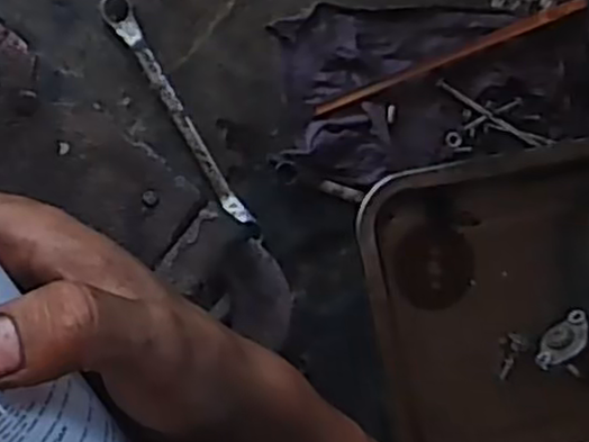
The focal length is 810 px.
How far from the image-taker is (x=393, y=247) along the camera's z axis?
61.3 centimetres

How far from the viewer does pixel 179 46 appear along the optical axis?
24.27 inches

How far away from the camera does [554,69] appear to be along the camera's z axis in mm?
630

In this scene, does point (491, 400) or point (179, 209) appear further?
point (491, 400)

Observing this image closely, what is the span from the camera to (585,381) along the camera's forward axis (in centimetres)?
65.3

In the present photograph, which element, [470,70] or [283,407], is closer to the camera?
[283,407]

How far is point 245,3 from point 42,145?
1.110 ft

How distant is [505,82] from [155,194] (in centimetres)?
38.6

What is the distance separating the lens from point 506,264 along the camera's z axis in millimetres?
635

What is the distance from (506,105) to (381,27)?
0.112 metres

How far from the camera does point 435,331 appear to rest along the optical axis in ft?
2.035

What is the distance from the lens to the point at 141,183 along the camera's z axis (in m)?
0.325

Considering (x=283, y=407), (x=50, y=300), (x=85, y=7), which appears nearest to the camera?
(x=50, y=300)

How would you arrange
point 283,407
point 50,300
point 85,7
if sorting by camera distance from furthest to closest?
1. point 85,7
2. point 283,407
3. point 50,300

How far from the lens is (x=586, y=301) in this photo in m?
0.636

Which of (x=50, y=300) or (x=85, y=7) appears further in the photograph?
(x=85, y=7)

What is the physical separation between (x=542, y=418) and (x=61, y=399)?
19.55 inches

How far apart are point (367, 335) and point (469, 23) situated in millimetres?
251

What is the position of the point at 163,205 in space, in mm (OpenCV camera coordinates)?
(-54, -6, 325)

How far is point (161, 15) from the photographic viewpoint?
616 mm

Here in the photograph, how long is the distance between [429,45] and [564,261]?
0.636 ft

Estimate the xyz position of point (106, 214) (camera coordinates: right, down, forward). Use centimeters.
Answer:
(-7.7, -0.3, 32.3)

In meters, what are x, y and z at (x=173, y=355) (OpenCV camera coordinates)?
(-0.035, 0.038, 0.230)
